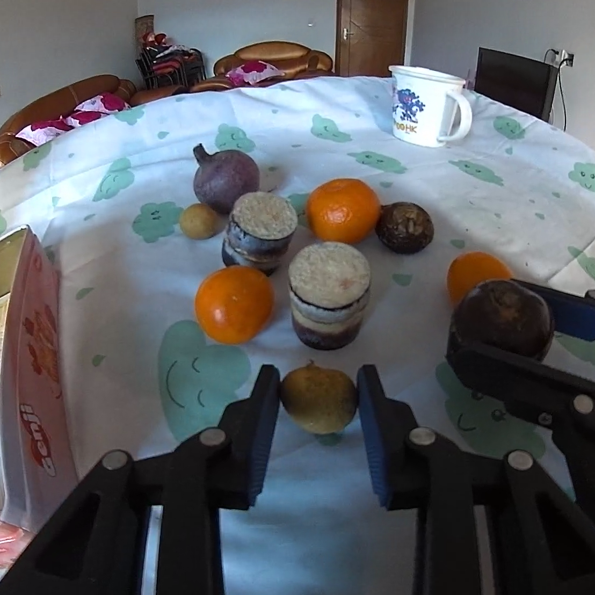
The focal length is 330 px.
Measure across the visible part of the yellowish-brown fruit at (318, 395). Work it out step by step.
Physical span: about 2.4 cm
Edges: (307, 431), (328, 368)
Apparent span = sqrt((328 - 307)^2 + (431 - 368)^2) = 66 px
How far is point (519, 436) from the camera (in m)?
0.117
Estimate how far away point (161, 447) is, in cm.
11.4
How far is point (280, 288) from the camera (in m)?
0.183
